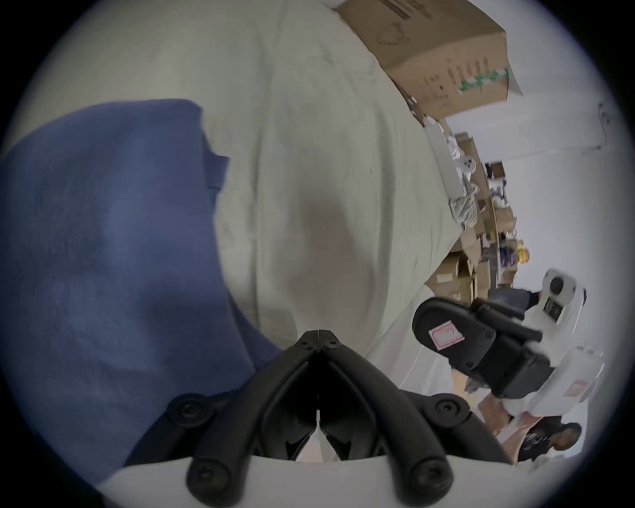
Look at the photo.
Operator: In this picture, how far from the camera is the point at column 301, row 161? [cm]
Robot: 13.2 centimeters
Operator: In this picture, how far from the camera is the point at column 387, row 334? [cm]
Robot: 21.1 centimeters
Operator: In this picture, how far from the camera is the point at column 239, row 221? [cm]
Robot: 10.2 centimeters
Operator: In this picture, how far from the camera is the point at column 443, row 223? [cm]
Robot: 41.4 centimeters
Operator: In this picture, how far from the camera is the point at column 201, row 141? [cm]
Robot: 8.4 centimeters
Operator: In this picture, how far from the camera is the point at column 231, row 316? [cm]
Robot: 9.7 centimeters
